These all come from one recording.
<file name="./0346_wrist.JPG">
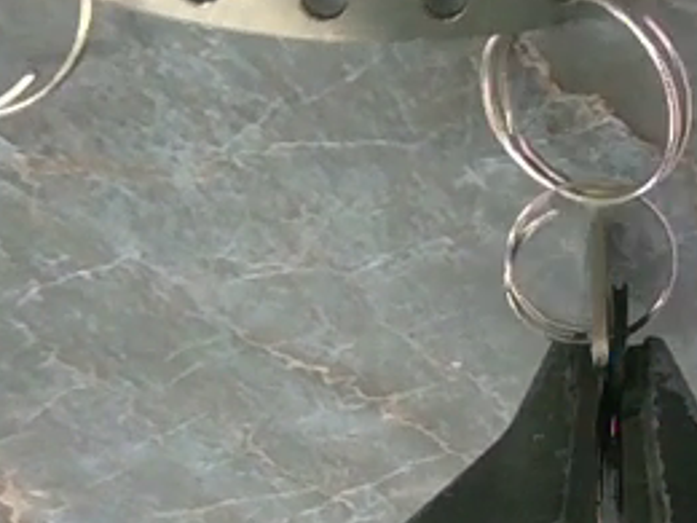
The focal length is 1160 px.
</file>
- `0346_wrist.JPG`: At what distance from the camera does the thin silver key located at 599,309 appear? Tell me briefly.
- About 5.7 inches.
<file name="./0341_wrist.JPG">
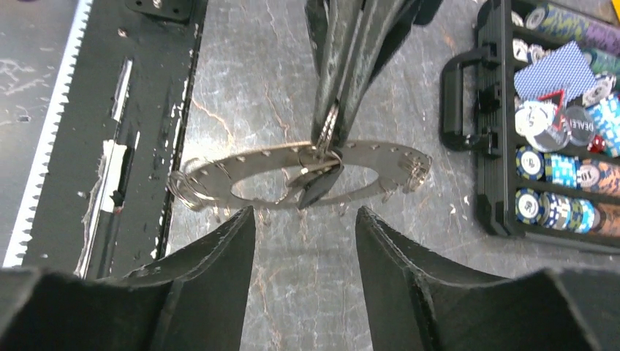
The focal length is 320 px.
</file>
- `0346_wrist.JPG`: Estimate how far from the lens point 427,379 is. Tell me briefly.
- I'd say 6.5 inches.
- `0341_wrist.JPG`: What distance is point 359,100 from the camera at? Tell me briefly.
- Its depth is about 4.4 inches.
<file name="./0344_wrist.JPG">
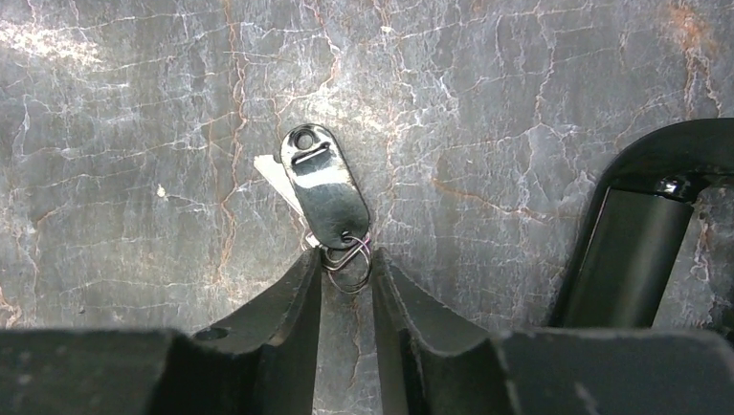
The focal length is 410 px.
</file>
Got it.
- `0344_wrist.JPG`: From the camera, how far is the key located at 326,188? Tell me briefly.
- Roughly 5.9 inches.
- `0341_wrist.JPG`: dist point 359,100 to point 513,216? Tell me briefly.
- roughly 12.8 inches
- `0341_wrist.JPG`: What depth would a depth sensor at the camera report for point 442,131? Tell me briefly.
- That's 15.9 inches.
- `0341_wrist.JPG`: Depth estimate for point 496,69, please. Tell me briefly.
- Point 496,69 sits about 15.4 inches away.
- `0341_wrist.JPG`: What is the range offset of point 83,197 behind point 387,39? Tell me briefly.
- Around 6.6 inches deeper.
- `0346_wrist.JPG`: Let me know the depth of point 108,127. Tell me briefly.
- It's about 5.3 inches away.
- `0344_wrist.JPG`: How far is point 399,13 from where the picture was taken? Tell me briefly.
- It's about 6.0 inches away.
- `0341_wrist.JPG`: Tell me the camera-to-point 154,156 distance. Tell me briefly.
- Approximately 13.1 inches.
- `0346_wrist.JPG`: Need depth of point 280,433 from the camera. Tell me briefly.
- Roughly 7.0 inches.
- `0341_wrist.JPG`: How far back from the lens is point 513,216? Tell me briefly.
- Close to 13.7 inches.
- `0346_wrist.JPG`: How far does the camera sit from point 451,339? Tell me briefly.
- Roughly 6.2 inches from the viewpoint.
